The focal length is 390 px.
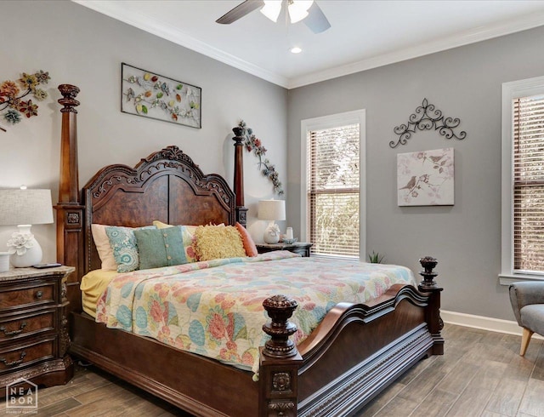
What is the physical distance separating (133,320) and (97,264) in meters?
0.97

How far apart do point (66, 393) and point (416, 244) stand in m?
3.64

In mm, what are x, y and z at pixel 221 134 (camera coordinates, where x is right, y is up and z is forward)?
(-601, 873, 4582)

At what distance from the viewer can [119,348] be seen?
259cm

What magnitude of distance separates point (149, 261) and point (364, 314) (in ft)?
5.50

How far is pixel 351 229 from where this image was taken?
4.99 metres

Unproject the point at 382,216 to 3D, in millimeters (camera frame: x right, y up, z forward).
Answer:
(1338, -98, 4691)

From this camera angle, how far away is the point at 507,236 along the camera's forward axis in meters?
3.82

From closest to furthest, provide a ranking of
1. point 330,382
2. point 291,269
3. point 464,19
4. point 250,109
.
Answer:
point 330,382
point 291,269
point 464,19
point 250,109

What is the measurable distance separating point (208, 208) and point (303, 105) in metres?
2.21

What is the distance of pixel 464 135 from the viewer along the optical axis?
4.11 m

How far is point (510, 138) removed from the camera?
12.6 ft

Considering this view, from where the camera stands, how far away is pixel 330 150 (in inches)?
205

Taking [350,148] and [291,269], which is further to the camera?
[350,148]

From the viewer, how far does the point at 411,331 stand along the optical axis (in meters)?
2.99

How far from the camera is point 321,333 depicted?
1.95 m

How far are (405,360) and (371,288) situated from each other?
0.61 meters

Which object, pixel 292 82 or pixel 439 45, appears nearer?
pixel 439 45

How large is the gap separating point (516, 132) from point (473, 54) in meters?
0.95

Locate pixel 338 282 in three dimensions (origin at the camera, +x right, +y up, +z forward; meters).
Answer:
(0.42, -0.47, 2.44)

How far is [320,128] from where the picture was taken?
5266 millimetres

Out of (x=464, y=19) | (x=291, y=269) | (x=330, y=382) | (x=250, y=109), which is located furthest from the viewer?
(x=250, y=109)
